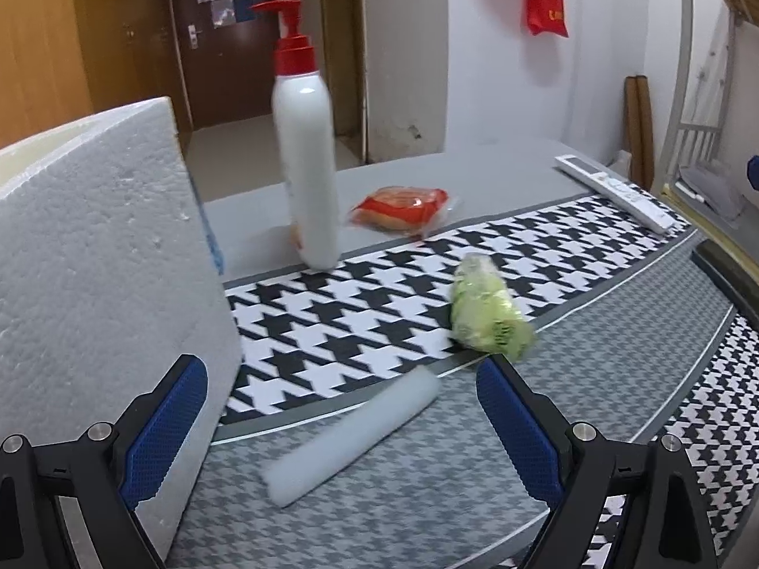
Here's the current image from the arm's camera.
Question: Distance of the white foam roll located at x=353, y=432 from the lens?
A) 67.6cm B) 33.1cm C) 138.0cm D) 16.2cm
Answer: D) 16.2cm

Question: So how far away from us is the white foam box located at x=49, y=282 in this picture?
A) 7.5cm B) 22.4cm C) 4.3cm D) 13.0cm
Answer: A) 7.5cm

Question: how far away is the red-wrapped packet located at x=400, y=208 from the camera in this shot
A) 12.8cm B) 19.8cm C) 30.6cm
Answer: C) 30.6cm

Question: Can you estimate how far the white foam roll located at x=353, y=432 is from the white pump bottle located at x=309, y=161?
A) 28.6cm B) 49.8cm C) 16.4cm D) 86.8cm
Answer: C) 16.4cm

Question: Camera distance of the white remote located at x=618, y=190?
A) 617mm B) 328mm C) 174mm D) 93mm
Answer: B) 328mm

